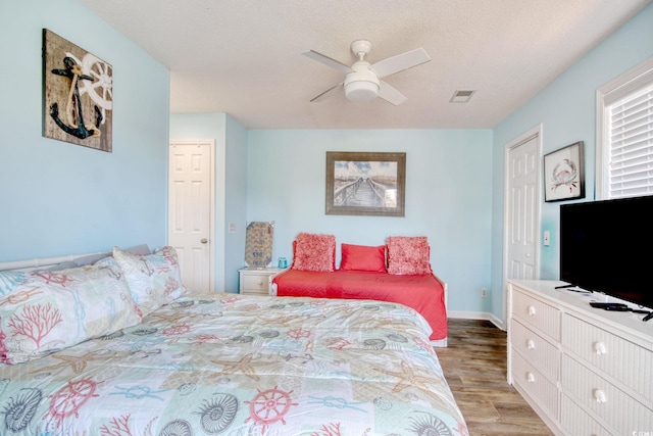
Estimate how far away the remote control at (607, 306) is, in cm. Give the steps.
Opposite edges: (589, 305), (630, 308)
Actual size across the line of sight ≈ 21.6 cm
Apparent size = √((630 − 589)² + (308 − 305)²) = 41 px
Focal length ≈ 280 px
Distance from the camera = focal length × actual size ÷ apparent size = 280 × 21.6 ÷ 41 = 147.5 cm
